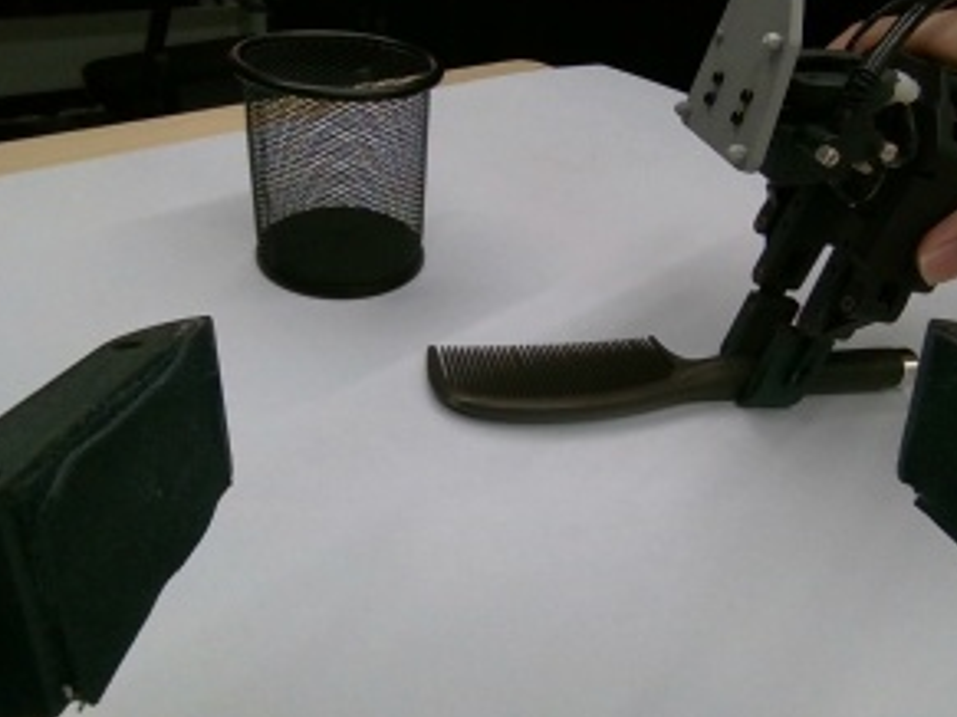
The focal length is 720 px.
The longest visible dimension of the cup is 12.7 centimetres.
The real width of the cup is roughly 7.5 centimetres.
In this image, the depth of the cup is roughly 29.8 centimetres.
